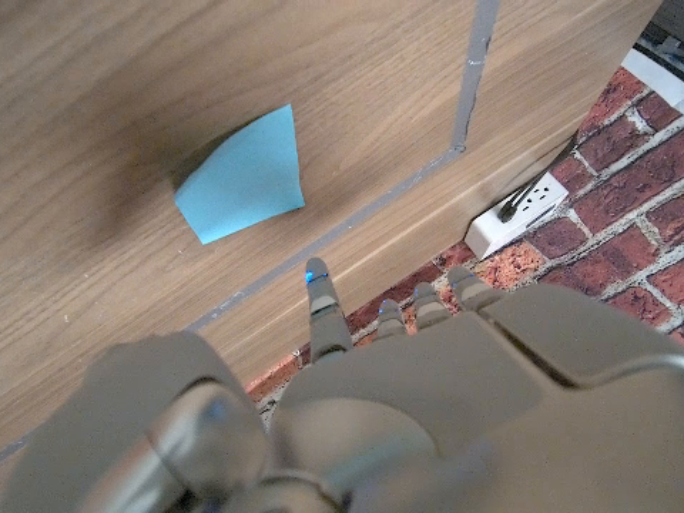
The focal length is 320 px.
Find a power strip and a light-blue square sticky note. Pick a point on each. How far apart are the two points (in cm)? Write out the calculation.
Power strip: at (490, 234), depth ≈ 50.6 cm
Light-blue square sticky note: at (240, 190), depth ≈ 20.2 cm
Gap in the image plane ≈ 30.8 cm
Depth gap = 50.6 - 20.2 = 30.4 cm
Straight-line distance = √(gap in the image plane² + depth gap²) = √(30.8² + 30.4²) = 43.3 cm
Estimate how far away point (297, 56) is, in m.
0.159
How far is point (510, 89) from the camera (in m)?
0.283
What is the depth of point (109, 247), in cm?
18.8
